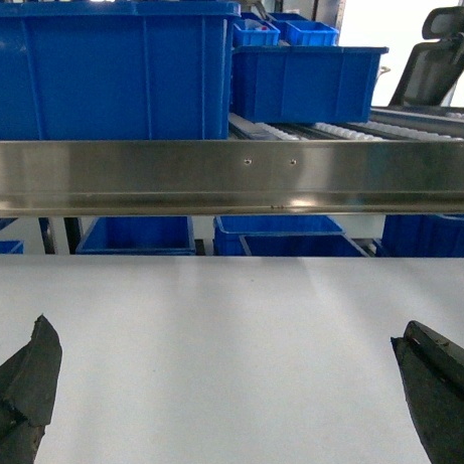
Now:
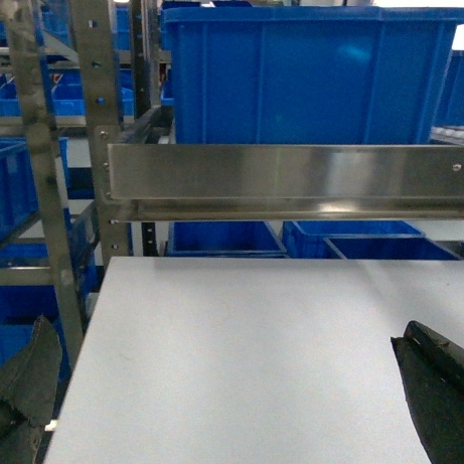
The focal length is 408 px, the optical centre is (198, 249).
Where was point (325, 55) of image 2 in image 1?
[93, 50]
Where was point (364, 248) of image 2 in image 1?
[281, 246]
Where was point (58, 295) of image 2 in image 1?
out of view
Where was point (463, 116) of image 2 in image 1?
[354, 112]
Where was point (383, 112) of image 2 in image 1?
[164, 107]
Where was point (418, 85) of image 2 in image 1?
[193, 79]
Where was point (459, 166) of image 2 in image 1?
[250, 161]
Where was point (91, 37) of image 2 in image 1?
out of view
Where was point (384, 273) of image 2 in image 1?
[196, 270]
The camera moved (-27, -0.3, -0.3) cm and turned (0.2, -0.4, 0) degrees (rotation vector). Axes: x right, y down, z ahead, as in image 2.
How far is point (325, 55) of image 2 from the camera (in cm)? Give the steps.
Same point in image 1: (93, 50)
Lens distortion: small
Without the rotation = (93, 50) rotated by (-0.2, 0.4, 0) degrees = (96, 52)
Disparity in x = 96 - 325 = -229 px
Pixels from centre = 96 - 198 = -102 px
Depth = (focal length * move right - pixels from centre * move ahead) / disparity = (408 * (-27) - (-102) * (-0.3)) / (-229) = (-11016 - 30.6) / (-229) = -11046.6 / (-229) = 48.2 cm
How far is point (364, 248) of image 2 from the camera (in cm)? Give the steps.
Same point in image 1: (281, 246)
Lens distortion: small
Without the rotation = (281, 246) rotated by (-0.2, 0.4, 0) degrees = (284, 247)
Disparity in x = 284 - 364 = -80 px
Pixels from centre = 284 - 198 = 86 px
Depth = (focal length * move right - pixels from centre * move ahead) / disparity = (408 * (-27) - 86 * (-0.3)) / (-80) = (-11016 - (-25.8)) / (-80) = -10990.2 / (-80) = 137.4 cm
